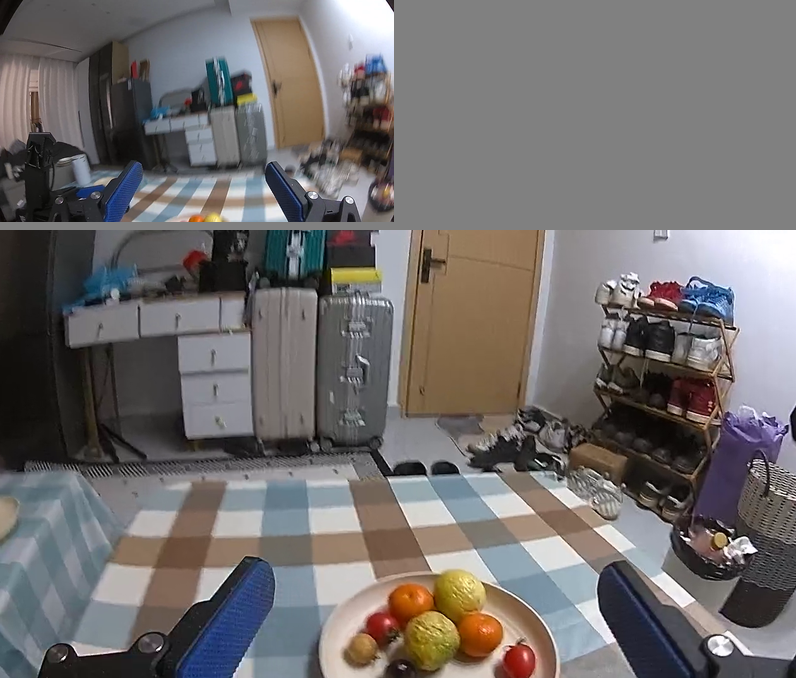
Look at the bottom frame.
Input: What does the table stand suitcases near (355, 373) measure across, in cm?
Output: approximately 35 centimetres
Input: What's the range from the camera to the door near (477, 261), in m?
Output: approximately 2.29 metres
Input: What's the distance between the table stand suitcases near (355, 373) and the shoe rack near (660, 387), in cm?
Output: approximately 141 centimetres
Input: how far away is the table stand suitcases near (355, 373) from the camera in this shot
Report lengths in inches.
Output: approximately 69 inches
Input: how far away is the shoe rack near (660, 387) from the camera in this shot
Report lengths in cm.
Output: approximately 155 centimetres
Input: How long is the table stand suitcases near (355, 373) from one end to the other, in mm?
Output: approximately 751 millimetres
